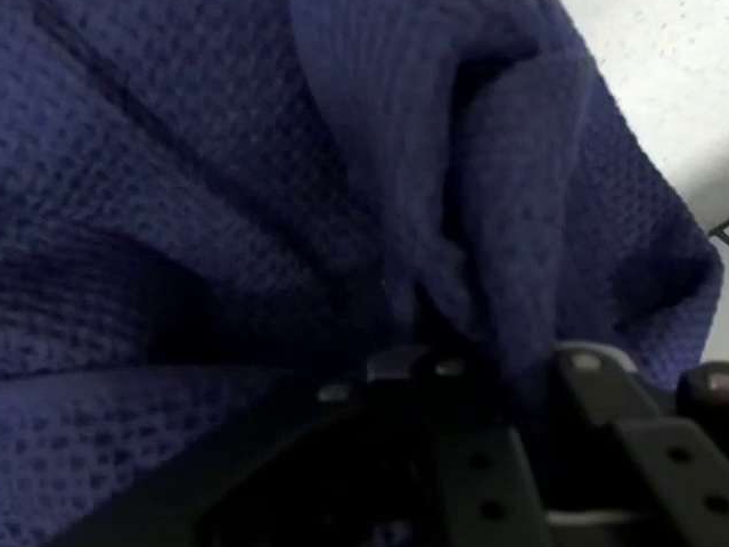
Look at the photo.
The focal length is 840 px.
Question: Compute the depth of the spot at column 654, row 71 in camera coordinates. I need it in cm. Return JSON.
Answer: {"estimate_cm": 41.4}

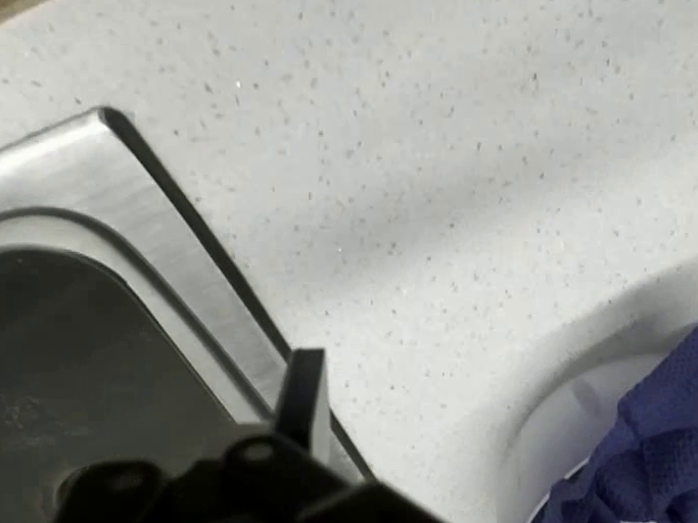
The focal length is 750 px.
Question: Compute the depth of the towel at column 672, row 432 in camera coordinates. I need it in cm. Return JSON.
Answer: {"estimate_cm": 37.0}

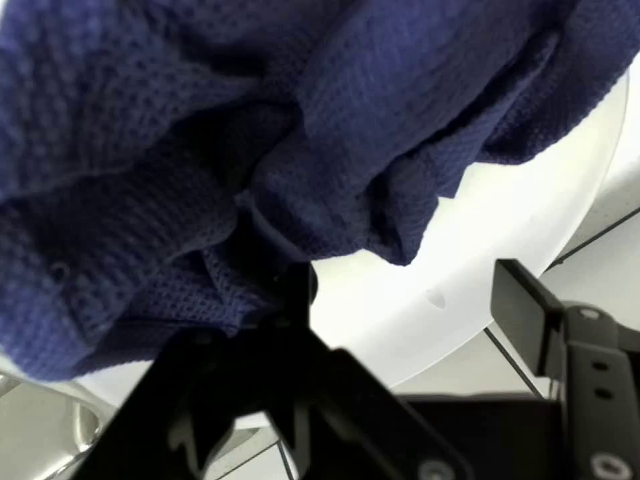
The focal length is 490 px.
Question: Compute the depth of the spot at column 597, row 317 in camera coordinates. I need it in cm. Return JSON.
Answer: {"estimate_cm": 12.4}

